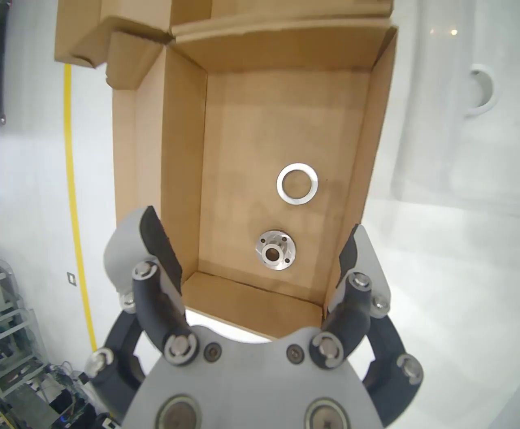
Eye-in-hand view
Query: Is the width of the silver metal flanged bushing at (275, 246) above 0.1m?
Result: no
